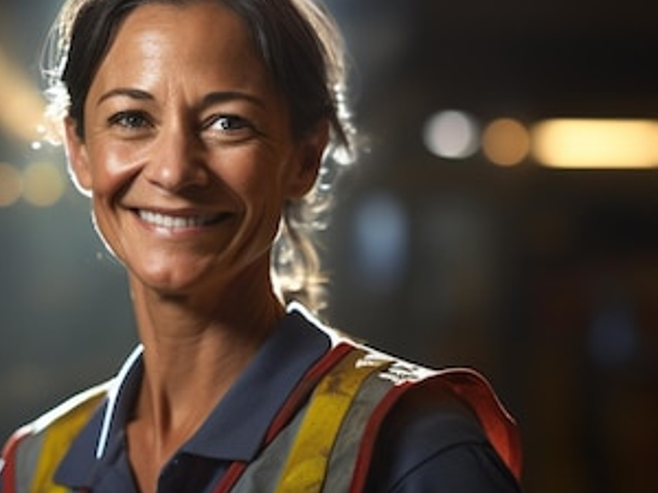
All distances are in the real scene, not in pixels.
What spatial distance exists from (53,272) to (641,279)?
6.11 ft

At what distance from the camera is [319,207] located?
0.86 m

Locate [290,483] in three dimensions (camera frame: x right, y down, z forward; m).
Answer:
(-0.02, 0.11, 0.71)

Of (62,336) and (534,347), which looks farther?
(534,347)

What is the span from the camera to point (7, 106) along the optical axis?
268 cm

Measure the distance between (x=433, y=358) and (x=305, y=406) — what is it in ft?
8.88

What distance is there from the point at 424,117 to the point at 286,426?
114 inches

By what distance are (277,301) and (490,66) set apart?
2688 mm

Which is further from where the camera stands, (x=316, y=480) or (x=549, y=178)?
(x=549, y=178)

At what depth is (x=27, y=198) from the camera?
2.68m

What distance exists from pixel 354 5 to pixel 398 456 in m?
2.36

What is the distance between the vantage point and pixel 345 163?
0.83 metres

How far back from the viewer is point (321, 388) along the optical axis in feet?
2.45

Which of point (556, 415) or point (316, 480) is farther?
point (556, 415)

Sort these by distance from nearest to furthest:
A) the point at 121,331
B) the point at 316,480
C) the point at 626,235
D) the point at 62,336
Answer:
1. the point at 316,480
2. the point at 121,331
3. the point at 62,336
4. the point at 626,235

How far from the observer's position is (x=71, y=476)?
815mm

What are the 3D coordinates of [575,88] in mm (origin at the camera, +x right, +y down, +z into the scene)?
(522, -334, 3442)

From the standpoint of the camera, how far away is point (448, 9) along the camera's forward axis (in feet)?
10.5

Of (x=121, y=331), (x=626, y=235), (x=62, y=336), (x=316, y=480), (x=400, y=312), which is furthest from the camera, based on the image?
(x=626, y=235)

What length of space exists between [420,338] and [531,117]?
637 mm

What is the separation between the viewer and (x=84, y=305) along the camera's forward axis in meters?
2.12

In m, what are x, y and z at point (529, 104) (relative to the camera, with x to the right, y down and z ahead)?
(0.42, -0.30, 3.38)

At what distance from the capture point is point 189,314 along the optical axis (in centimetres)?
78
